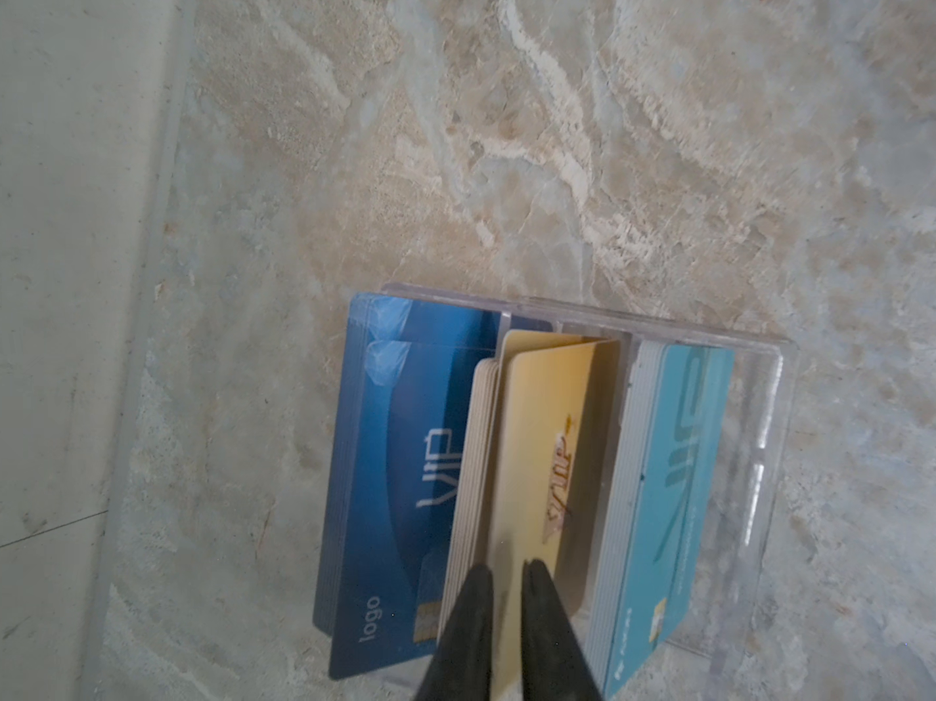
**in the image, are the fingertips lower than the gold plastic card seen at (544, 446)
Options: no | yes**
yes

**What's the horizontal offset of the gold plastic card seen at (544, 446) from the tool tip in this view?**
right: 1.1 centimetres

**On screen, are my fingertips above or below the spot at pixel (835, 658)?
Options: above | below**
above

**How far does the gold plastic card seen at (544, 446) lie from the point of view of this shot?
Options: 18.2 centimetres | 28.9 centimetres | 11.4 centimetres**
11.4 centimetres

